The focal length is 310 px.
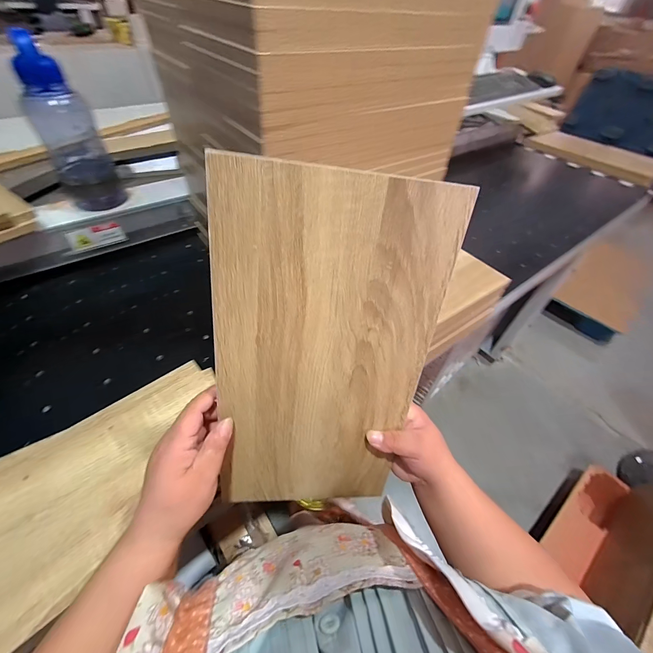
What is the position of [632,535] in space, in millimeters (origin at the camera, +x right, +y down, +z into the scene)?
(861, 588, 876)

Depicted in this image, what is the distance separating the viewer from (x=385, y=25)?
0.363 m

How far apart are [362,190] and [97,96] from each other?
7.697 feet

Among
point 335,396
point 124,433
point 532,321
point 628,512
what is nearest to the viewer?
point 335,396

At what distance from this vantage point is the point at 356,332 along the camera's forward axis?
0.282 m

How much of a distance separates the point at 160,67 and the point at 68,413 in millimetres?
583

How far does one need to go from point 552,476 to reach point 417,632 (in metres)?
1.608

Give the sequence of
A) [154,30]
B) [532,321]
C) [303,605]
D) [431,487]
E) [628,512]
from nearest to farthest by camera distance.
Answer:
1. [303,605]
2. [431,487]
3. [154,30]
4. [628,512]
5. [532,321]

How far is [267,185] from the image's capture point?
0.218 metres

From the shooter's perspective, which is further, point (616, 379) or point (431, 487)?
point (616, 379)

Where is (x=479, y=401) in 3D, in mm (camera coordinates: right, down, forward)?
(805, 394, 1634)

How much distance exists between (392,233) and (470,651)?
0.270 metres

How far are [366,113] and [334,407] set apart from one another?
1.263 ft

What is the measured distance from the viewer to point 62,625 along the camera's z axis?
0.234 m

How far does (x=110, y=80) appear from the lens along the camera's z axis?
174.0cm

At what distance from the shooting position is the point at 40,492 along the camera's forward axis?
1.226ft

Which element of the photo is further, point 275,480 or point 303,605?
point 275,480

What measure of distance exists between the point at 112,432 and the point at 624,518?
1397 mm

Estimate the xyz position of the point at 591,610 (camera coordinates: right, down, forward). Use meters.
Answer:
(0.232, 0.249, 0.272)

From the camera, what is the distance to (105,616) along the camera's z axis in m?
0.229

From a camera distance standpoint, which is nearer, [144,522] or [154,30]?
[144,522]

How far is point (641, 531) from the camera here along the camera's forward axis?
34.21 inches

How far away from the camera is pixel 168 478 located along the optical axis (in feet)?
0.852
